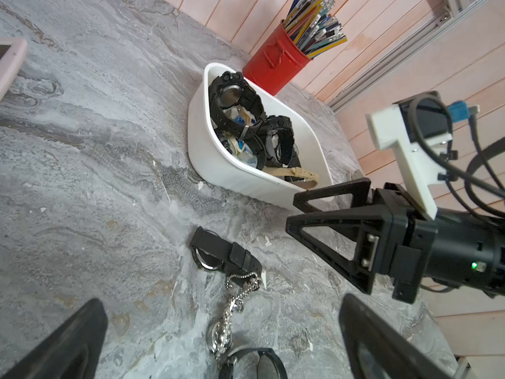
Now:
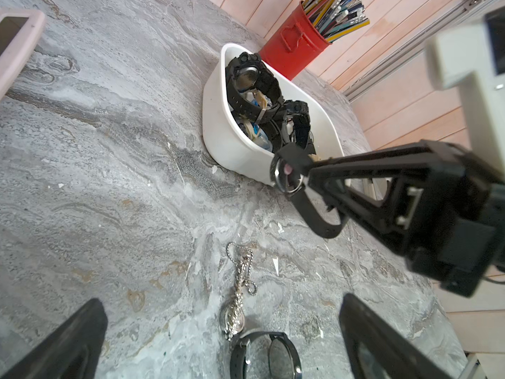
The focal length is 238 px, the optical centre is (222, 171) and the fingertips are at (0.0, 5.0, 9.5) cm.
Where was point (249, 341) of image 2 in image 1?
[236, 359]
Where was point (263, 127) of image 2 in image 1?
[248, 142]
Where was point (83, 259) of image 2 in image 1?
[65, 283]
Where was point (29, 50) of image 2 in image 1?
[11, 77]
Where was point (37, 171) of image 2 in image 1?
[19, 196]
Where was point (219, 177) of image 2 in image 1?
[205, 193]
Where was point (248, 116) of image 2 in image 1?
[232, 132]
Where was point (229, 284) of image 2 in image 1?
[216, 300]
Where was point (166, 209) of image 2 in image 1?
[151, 228]
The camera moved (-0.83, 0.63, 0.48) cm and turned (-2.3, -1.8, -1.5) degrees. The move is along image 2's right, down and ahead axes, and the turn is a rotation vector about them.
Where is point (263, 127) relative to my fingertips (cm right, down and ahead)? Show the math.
Match in image 1: (248, 142)
Lens distortion: small
Corrected for the turn = (248, 142) rotated by (2.3, 1.8, 1.5) degrees = (257, 133)
Shift in x = 257 - 263 = -6 px, too small to triangulate
Estimated depth ≈ 31.6 cm
Right of the camera ≈ 5.5 cm
Down from the camera ≈ -5.5 cm
Offset = (right, down, depth) - fingertips = (5.5, -5.5, 31.6) - (0.0, 5.0, 9.5) = (5.5, -10.5, 22.1) cm
Between the fingers? no
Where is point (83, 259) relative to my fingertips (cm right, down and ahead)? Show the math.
Match in image 1: (65, 283)
Lens distortion: small
Corrected for the turn = (65, 283) rotated by (2.3, 1.8, 1.5) degrees = (75, 266)
Shift in x = 75 - 83 = -8 px, too small to triangulate
Estimated depth ≈ 17.3 cm
Right of the camera ≈ -10.1 cm
Down from the camera ≈ 6.0 cm
Offset = (right, down, depth) - fingertips = (-10.1, 6.0, 17.3) - (0.0, 5.0, 9.5) = (-10.1, 1.0, 7.8) cm
Between the fingers? no
